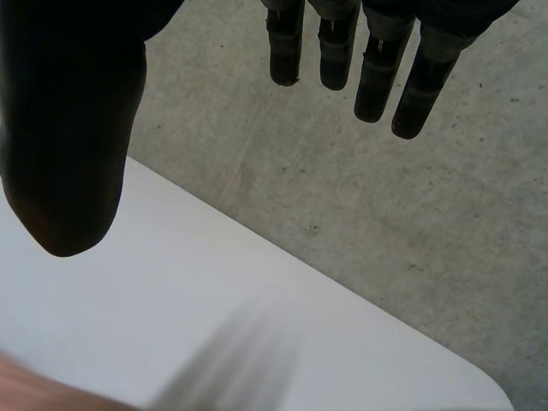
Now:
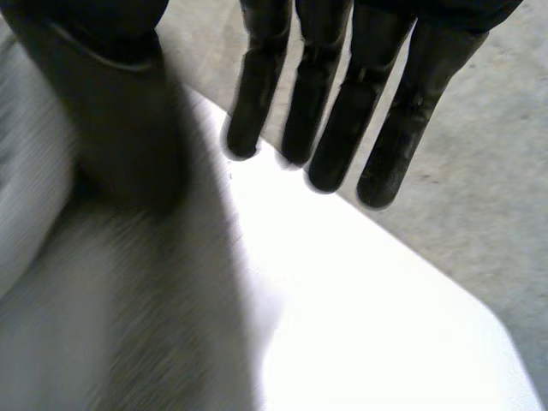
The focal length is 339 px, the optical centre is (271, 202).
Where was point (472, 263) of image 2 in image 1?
[464, 334]
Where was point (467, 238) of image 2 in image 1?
[456, 313]
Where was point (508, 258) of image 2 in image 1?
[492, 327]
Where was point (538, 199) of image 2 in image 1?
[502, 276]
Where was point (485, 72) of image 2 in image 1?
[441, 186]
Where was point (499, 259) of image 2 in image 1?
[485, 328]
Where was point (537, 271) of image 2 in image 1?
[518, 337]
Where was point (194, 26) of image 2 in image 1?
[217, 165]
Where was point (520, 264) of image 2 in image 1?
[503, 331]
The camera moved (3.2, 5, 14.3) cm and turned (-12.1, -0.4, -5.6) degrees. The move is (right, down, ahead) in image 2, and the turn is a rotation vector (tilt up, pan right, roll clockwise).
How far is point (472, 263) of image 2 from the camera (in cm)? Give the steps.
Match in image 1: (464, 334)
Lens distortion: small
With the camera's turn undone = (464, 334) rotated by (12.1, 0.4, 5.6) degrees = (446, 274)
Shift in x = 446 − 472 = -26 px
Pixels from centre = 446 − 271 = 175 px
Depth = (focal length × move right − pixels from centre × move ahead) ÷ shift = (339 × 3.2 − 175 × 14.3) ÷ (-26) = (1084.8 − 2502.5) ÷ (-26) = -1417.7 ÷ (-26) = 54.5 cm
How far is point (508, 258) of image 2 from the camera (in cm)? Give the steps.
Match in image 1: (492, 327)
Lens distortion: small
With the camera's turn undone = (492, 327) rotated by (12.1, 0.4, 5.6) degrees = (473, 270)
Shift in x = 473 − 508 = -35 px
Pixels from centre = 473 − 271 = 202 px
Depth = (focal length × move right − pixels from centre × move ahead) ÷ shift = (339 × 3.2 − 202 × 14.3) ÷ (-35) = (1084.8 − 2888.6) ÷ (-35) = -1803.8 ÷ (-35) = 51.5 cm
